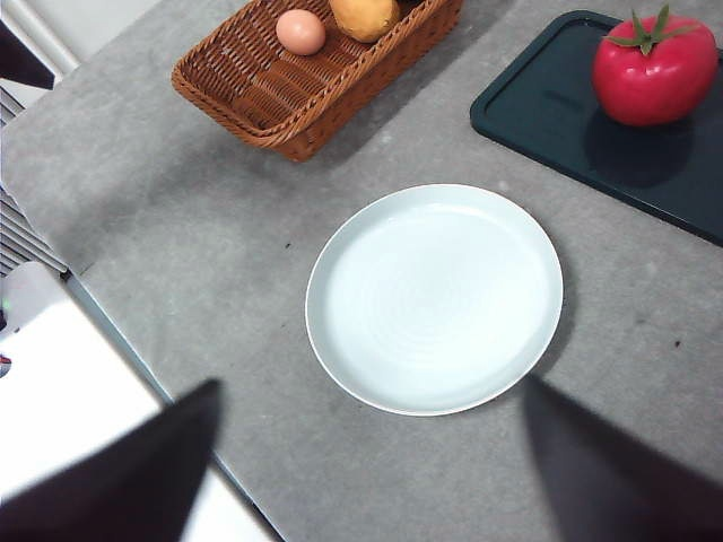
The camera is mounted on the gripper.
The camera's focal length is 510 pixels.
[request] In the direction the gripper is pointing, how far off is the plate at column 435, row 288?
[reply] 24.6 cm
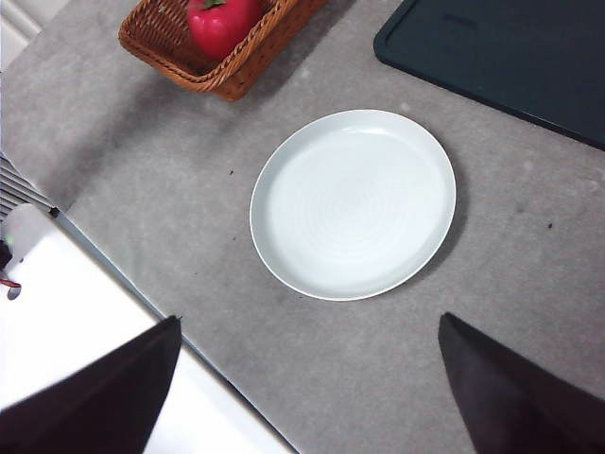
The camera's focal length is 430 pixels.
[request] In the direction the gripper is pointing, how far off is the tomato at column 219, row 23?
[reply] 40.5 cm
